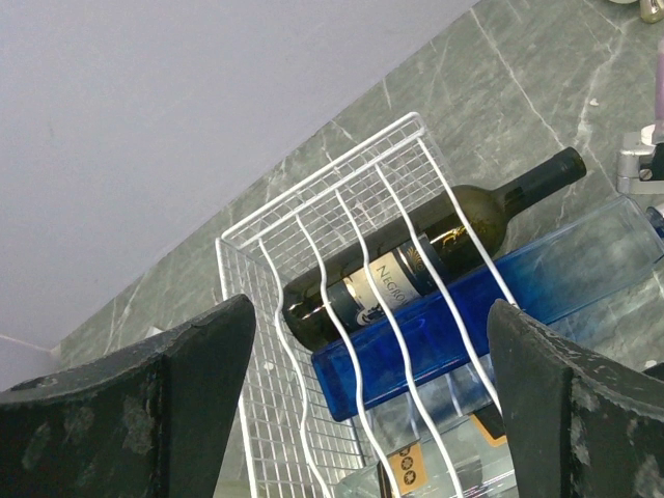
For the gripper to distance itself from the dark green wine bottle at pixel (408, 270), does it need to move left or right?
left
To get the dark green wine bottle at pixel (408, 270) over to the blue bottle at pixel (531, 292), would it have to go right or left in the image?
right
